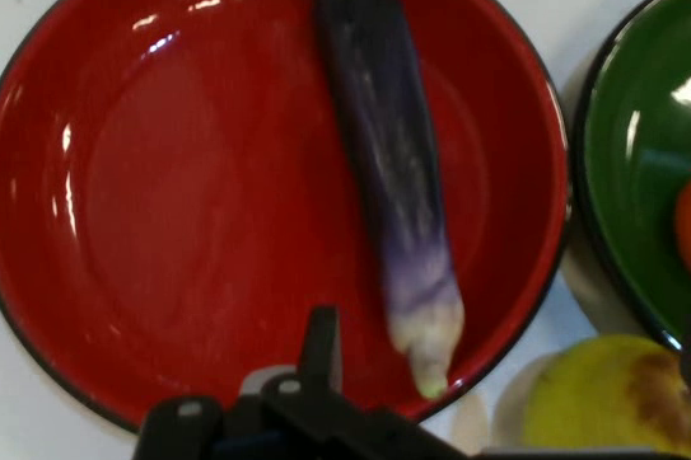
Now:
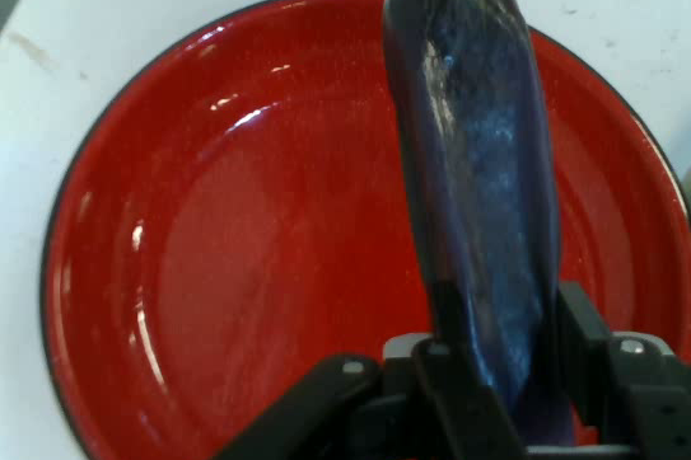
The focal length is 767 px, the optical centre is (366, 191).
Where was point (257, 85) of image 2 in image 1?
[176, 6]
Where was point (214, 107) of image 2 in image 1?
[135, 26]
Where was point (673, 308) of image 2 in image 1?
[547, 186]
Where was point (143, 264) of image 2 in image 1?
[72, 171]
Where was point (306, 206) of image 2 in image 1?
[224, 115]
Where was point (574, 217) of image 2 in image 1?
[468, 117]
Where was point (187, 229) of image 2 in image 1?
[114, 138]
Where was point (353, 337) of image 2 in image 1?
[268, 228]
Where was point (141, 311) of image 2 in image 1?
[73, 211]
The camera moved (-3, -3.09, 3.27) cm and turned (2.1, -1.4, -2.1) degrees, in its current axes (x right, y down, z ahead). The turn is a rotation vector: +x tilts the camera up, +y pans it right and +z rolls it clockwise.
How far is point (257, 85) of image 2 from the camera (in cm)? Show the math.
Same point in image 1: (176, 6)
Lens distortion: small
Without the rotation = (176, 6) rotated by (-2.1, 1.4, 2.1) degrees = (204, 30)
Parallax in y = 30 - 85 = -55 px
Pixels from centre = 30 - 191 = -161 px
Depth = (focal length × move down - pixels from centre × move ahead) / parallax = (767 × (-3.09) - (-161) × 3.27) / (-55) = (-2370.03 - (-526.47)) / (-55) = -1843.56 / (-55) = 33.5 cm
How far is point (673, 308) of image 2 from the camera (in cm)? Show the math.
Same point in image 1: (547, 186)
Lens distortion: small
Without the rotation = (547, 186) rotated by (-2.1, 1.4, 2.1) degrees = (567, 221)
Parallax in x = 567 - 673 = -106 px
Pixels from centre = 567 - 366 = 201 px
Depth = (focal length × move right - pixels from centre × move ahead) / parallax = (767 × (-3) - 201 × 3.27) / (-106) = (-2301 - 657.27) / (-106) = -2958.27 / (-106) = 27.9 cm
